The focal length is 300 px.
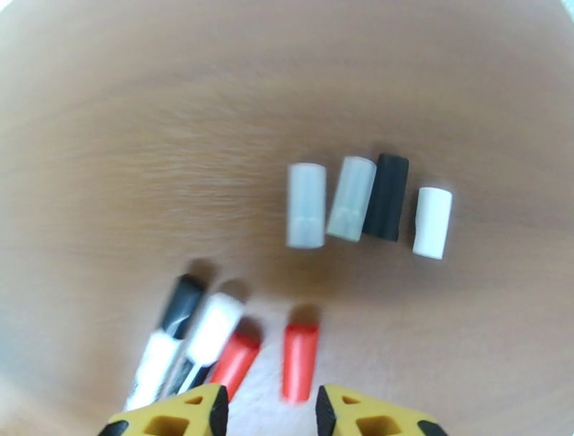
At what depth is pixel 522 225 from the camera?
13.3 cm

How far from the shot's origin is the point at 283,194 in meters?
0.14

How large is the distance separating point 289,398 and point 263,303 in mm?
50

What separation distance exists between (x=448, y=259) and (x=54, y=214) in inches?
9.31

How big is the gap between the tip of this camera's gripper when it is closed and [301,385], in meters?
0.05

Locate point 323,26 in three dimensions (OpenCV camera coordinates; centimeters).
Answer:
(2.5, -12.0, 13.4)

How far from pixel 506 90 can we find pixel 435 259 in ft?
0.41

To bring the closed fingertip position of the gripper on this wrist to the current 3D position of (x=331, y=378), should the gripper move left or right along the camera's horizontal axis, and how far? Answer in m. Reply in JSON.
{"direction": "right", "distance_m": 0.025}

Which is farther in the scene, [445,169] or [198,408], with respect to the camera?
[445,169]

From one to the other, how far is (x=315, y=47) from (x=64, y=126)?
0.545ft

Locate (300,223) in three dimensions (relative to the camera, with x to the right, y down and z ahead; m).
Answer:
(0.009, -0.008, 0.132)

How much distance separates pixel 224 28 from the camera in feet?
0.45

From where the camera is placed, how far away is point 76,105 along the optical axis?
14.9cm

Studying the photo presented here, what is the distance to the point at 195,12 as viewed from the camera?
0.456 ft

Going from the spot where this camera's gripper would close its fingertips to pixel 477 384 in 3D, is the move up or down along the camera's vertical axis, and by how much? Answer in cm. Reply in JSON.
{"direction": "down", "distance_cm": 4.1}

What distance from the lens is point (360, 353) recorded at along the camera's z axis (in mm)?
145

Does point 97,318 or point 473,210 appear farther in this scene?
point 97,318

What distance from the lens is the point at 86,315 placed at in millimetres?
156

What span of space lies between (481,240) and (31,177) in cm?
29.3

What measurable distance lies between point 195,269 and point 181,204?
33 mm

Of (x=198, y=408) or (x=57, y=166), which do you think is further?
(x=57, y=166)

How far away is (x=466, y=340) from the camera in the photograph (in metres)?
0.14

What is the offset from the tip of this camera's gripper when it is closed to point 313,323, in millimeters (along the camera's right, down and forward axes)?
(14, -8, 56)

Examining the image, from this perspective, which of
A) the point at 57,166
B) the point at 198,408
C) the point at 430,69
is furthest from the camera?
the point at 57,166

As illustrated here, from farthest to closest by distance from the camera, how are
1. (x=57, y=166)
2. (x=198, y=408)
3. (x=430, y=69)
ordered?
(x=57, y=166)
(x=430, y=69)
(x=198, y=408)

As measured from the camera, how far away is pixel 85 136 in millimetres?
149

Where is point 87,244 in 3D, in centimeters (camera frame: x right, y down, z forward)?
(-11.4, 0.2, 15.3)
